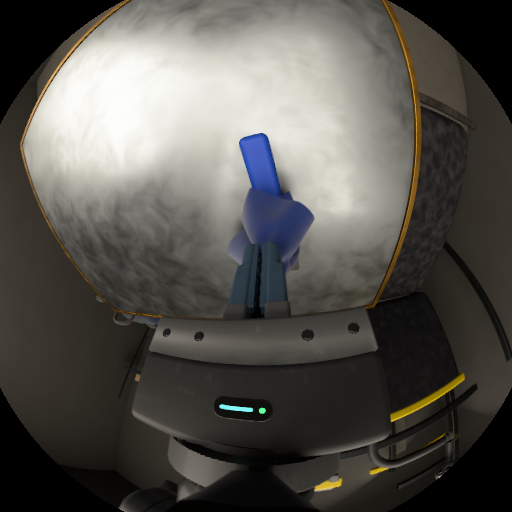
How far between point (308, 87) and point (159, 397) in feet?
0.888

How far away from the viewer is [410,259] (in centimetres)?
62.5

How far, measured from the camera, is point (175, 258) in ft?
0.992

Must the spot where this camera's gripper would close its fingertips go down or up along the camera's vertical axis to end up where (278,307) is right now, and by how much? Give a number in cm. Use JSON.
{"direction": "down", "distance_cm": 1.8}

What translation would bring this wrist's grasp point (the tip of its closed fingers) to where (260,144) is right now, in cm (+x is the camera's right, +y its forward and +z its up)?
(-0.2, 2.9, 12.5)

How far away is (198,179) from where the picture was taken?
0.206m

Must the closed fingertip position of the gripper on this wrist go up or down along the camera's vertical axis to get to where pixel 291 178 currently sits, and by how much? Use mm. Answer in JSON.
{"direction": "up", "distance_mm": 102}

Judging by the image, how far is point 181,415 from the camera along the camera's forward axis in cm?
3.7

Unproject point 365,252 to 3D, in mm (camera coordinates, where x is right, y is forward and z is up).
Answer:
(192, 263, 6)

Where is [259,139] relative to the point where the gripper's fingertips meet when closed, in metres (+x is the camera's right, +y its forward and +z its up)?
(-0.004, 0.026, 0.129)

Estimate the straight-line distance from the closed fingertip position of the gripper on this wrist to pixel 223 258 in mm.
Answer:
174

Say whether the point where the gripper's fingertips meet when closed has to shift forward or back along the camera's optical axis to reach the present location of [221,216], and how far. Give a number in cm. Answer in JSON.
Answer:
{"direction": "forward", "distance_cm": 11.1}

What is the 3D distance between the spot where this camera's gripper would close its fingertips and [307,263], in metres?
0.177

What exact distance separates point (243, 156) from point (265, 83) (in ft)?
0.315

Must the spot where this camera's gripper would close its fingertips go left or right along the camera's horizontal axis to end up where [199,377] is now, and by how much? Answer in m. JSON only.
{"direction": "left", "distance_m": 0.028}

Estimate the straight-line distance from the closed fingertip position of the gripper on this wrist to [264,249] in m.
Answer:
0.021

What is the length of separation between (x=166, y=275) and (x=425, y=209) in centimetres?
93.2

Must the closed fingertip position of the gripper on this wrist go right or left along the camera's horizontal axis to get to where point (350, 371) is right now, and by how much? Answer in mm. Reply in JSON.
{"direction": "right", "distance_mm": 23}

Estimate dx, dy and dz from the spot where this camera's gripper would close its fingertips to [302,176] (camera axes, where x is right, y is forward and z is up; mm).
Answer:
(51, 65, 104)

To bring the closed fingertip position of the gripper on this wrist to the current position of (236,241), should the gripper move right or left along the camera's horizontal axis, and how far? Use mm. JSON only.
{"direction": "left", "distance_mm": 31}
